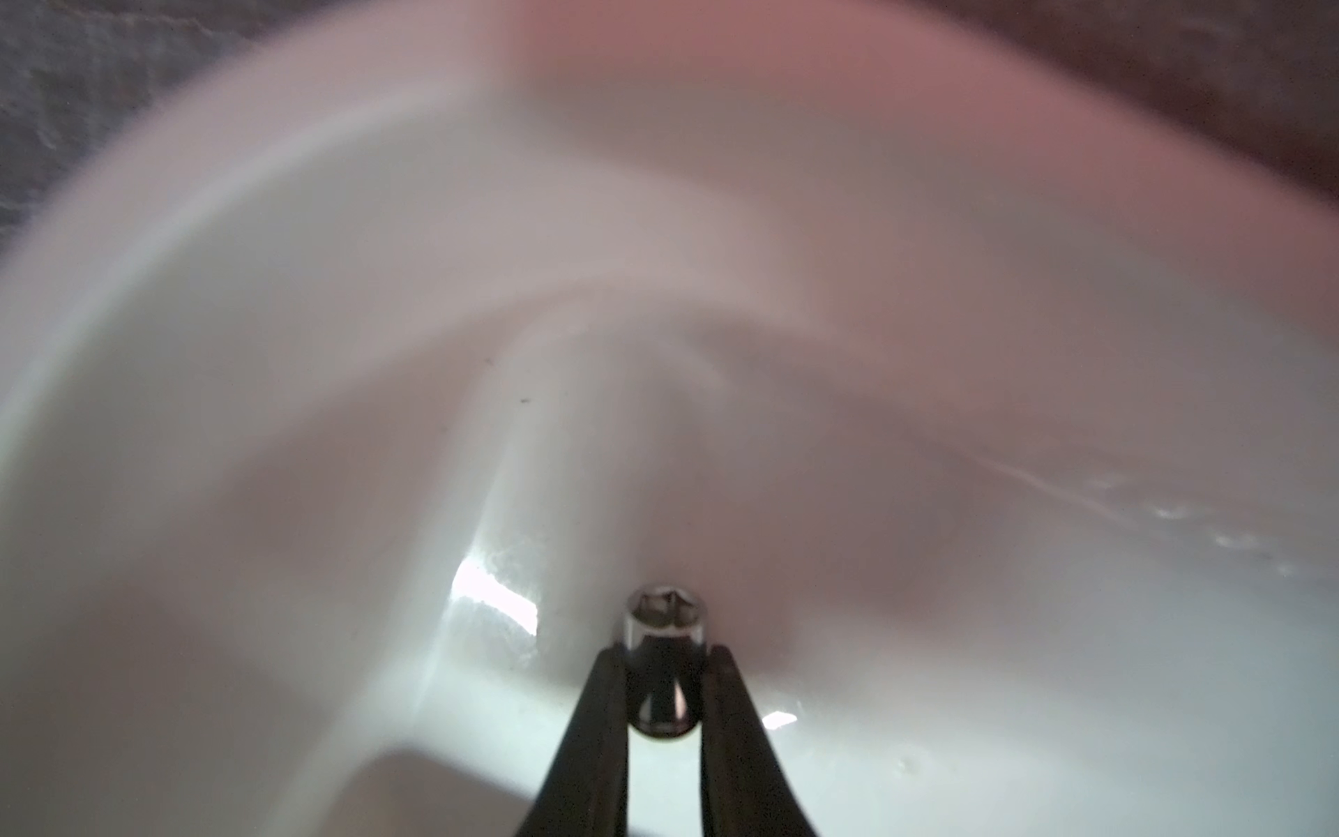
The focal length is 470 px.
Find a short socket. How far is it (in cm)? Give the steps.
Pixel: (662, 614)
Edge pixels: (628, 662), (704, 659)
Apparent span = √((704 - 628)² + (662 - 659)²) = 76 px
Actual span ≈ 1.4 cm
Distance from the camera = focal length · actual span / apparent span = 470 · 1.4 / 76 = 8.7 cm
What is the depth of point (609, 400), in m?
0.089
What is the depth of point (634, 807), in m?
0.104
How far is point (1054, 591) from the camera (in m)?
0.097
